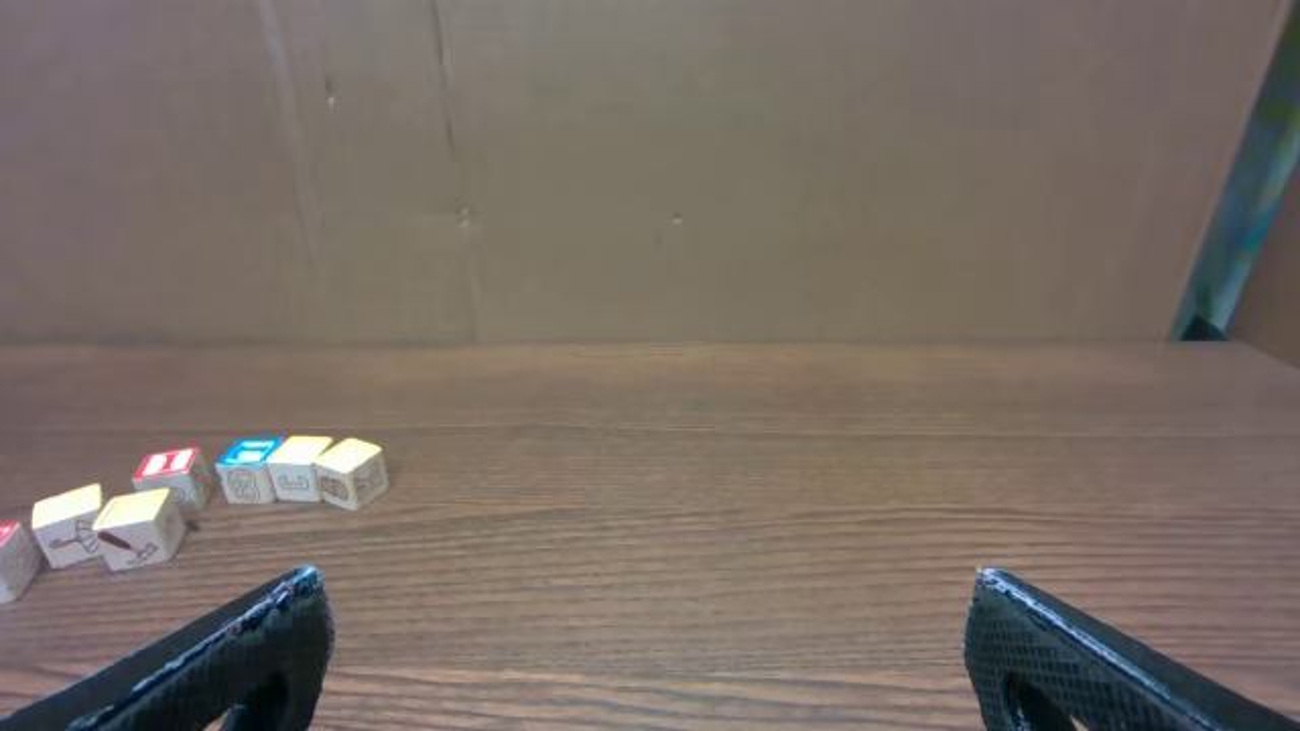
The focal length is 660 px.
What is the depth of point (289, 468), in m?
0.408
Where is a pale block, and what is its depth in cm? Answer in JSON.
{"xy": [137, 524], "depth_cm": 35.7}
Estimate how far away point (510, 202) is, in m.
0.576
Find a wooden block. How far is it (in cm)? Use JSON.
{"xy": [66, 514], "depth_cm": 36.0}
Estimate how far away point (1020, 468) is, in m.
0.440
